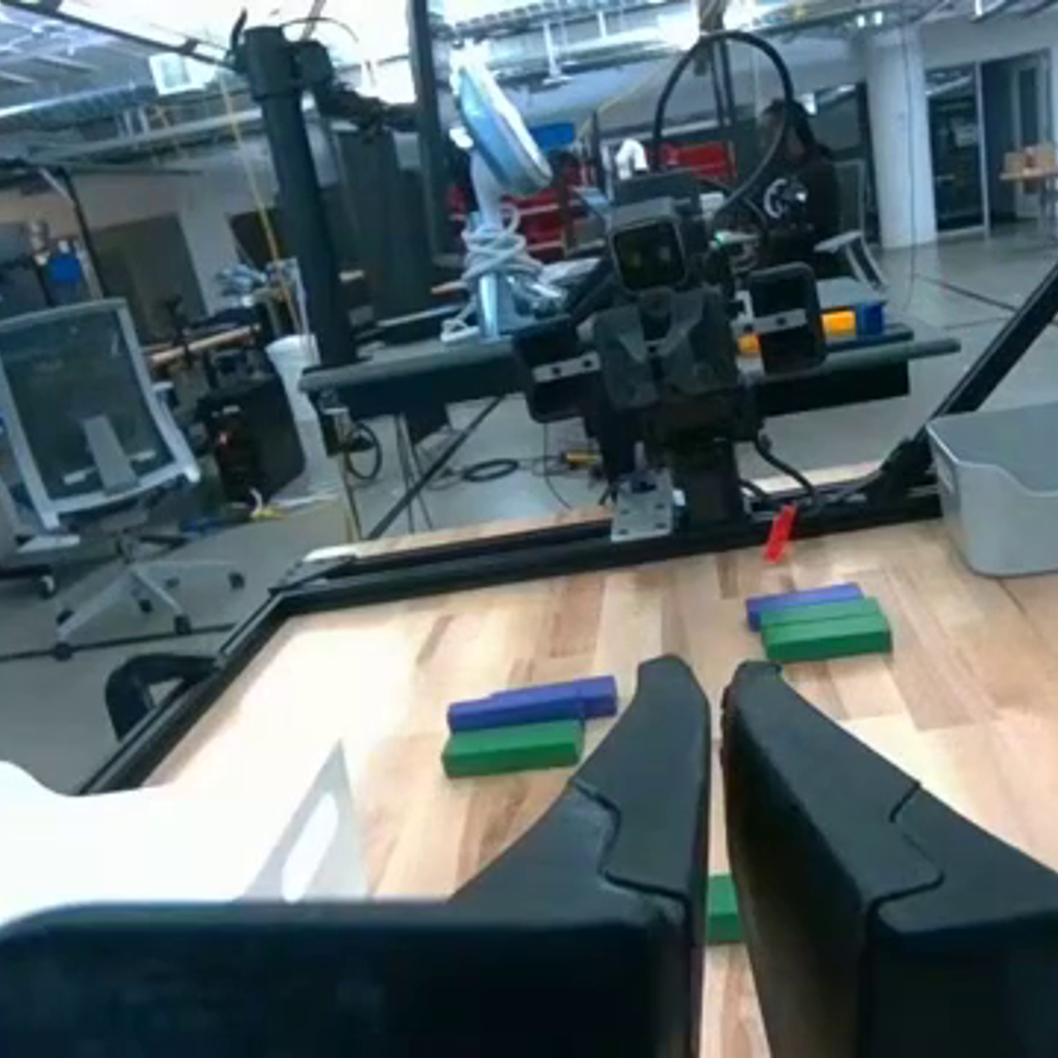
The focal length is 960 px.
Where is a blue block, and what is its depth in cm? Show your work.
Location: (583, 700)
Edges: (448, 719), (617, 695)
Span in the image = √((617 - 448)² + (719 - 695)²) = 171 px
True span ≈ 9.6 cm
Depth = focal length × true span / span in the image = 960 × 9.6 / 171 = 53.9 cm
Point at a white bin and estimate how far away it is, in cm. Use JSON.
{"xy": [4, 850], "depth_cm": 43.8}
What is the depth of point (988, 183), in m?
4.38
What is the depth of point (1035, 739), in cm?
45.4
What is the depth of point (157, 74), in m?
4.46
